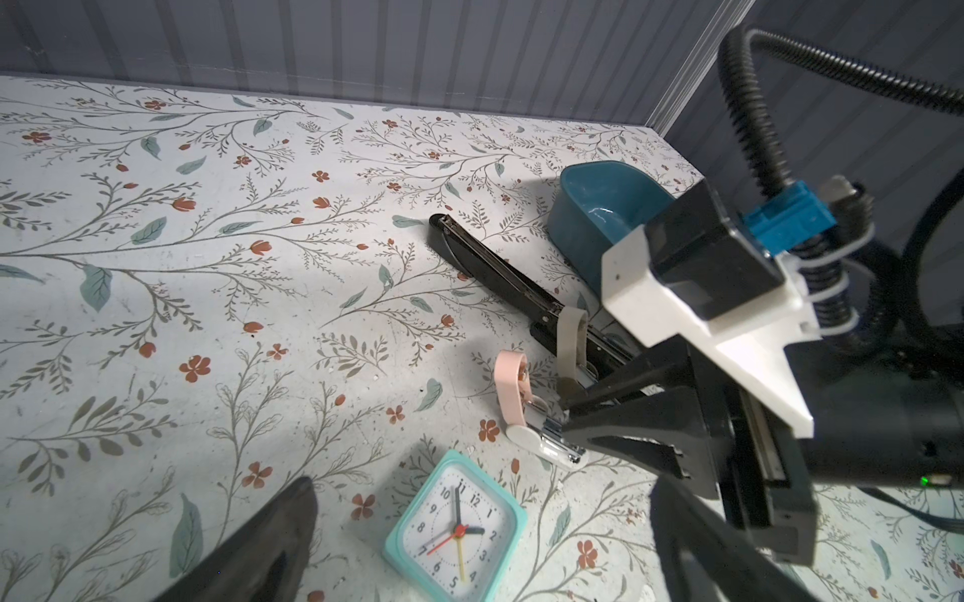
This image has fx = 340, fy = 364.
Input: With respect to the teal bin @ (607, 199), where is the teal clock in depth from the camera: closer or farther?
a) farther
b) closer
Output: b)
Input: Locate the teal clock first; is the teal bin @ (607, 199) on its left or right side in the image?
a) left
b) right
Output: b)
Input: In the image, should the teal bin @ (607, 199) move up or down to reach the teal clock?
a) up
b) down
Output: b)
